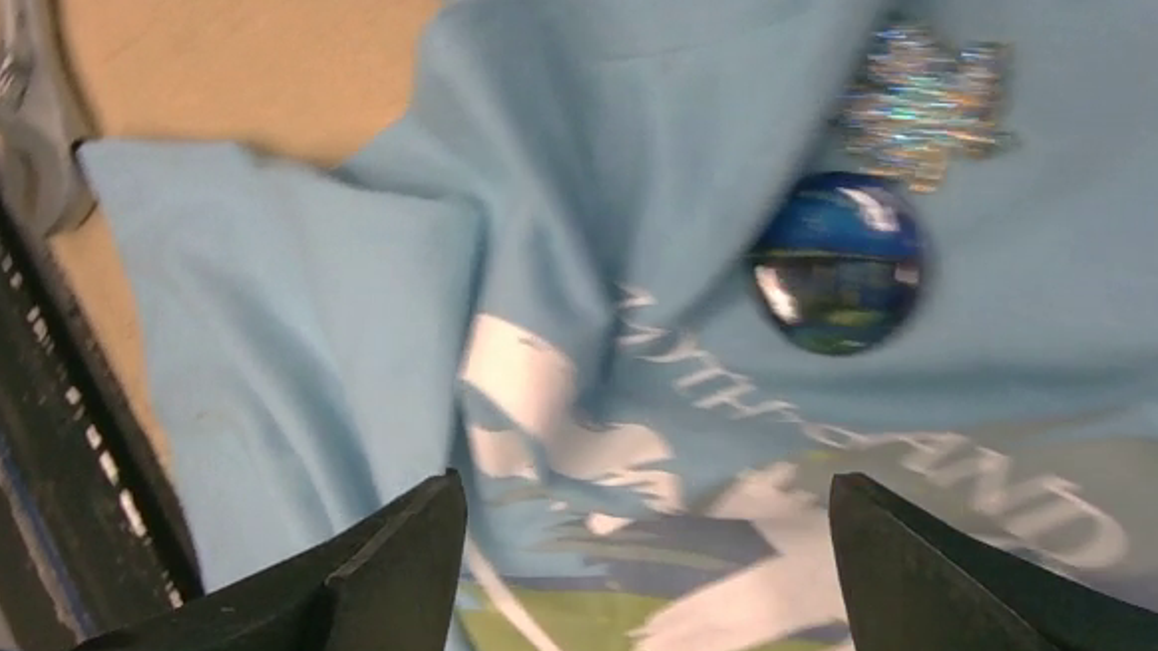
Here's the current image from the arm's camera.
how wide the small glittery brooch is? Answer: 3.5 cm.
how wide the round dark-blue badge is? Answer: 3.8 cm.
